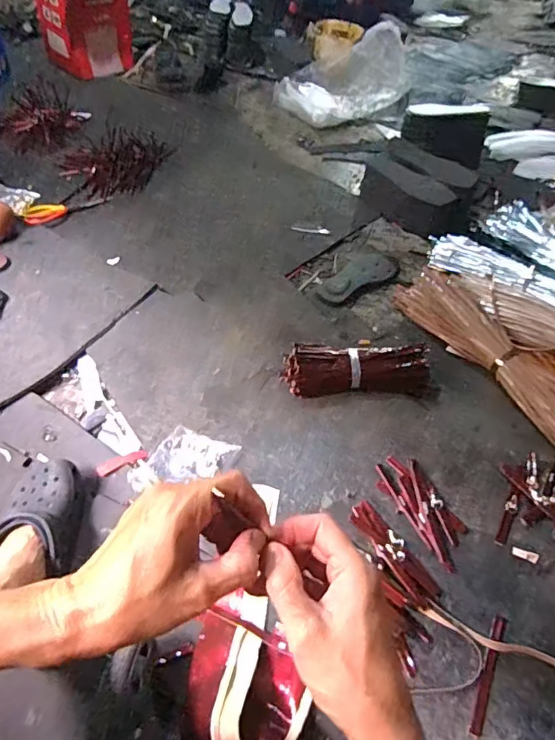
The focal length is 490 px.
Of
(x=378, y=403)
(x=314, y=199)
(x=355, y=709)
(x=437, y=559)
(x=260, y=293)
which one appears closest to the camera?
(x=355, y=709)

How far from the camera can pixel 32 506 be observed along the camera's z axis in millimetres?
703

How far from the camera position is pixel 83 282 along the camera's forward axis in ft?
3.632

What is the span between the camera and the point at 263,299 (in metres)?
1.039

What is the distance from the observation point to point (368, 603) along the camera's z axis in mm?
297

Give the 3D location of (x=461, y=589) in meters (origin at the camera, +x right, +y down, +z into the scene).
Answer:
(0.247, 0.296, 0.659)

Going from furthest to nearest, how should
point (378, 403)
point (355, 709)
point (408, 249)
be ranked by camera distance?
point (408, 249) > point (378, 403) > point (355, 709)

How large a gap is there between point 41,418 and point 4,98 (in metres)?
1.290

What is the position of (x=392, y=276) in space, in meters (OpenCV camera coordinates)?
(0.265, -0.215, 1.128)

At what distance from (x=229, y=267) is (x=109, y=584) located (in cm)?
88.1

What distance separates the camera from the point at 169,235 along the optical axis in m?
1.196

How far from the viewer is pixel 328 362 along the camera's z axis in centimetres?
85.5

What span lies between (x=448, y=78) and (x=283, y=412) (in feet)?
5.774

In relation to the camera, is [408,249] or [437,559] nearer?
[437,559]

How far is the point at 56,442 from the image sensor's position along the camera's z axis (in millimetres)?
828

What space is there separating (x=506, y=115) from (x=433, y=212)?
2.214ft

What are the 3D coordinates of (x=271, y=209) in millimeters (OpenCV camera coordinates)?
(-17, -424, 1294)

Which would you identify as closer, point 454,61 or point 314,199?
point 314,199

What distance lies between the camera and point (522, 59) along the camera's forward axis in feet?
6.588

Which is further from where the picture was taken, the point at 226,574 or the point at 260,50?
the point at 260,50

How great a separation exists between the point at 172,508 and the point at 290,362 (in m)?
0.578

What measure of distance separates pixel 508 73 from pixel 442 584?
1.995 m

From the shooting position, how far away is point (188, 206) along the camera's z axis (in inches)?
51.15
